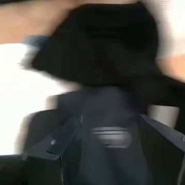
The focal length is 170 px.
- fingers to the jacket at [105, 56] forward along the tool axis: 18.8cm
